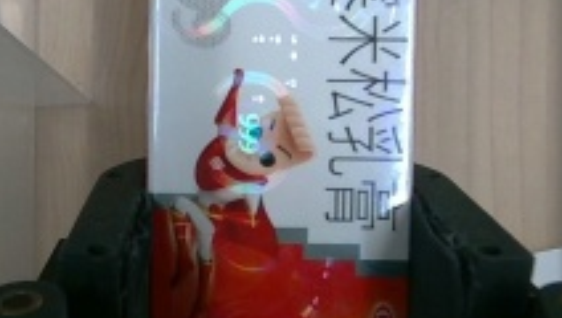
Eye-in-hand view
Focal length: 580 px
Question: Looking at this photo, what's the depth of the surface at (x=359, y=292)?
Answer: It's 0.086 m away.

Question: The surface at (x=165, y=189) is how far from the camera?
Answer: Somewhere near 0.086 m.

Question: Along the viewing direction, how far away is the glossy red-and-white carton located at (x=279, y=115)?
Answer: Depth: 0.087 m.

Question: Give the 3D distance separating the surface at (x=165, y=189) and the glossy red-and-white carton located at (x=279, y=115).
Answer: The distance is about 0.020 m.

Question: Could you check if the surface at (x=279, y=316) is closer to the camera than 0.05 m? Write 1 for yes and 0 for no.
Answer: 0

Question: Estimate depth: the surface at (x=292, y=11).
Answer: Depth: 0.087 m.

